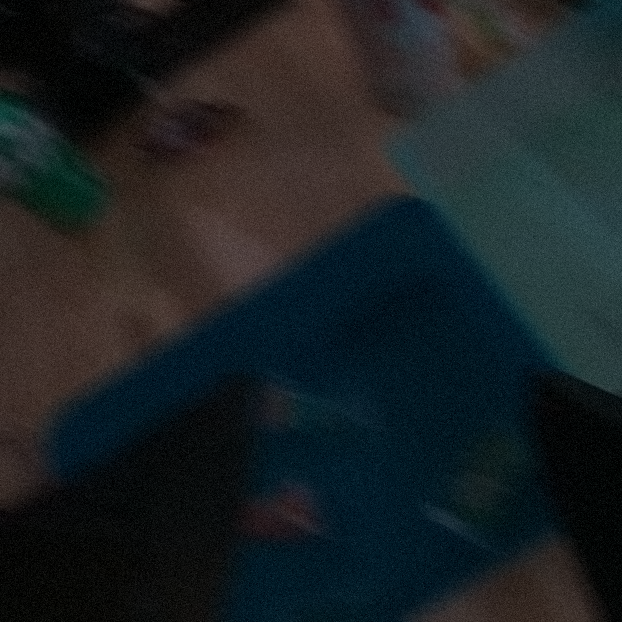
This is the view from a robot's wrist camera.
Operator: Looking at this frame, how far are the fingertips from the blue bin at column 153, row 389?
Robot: approximately 283 mm
